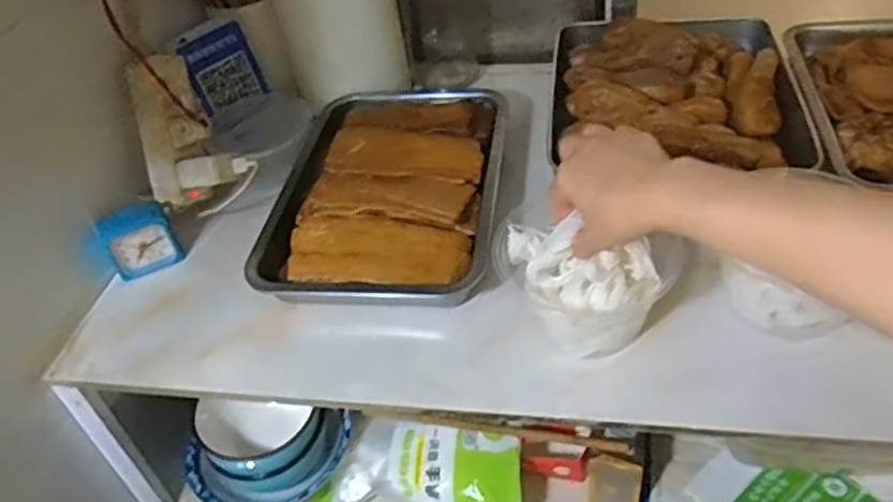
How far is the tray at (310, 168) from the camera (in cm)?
71.4
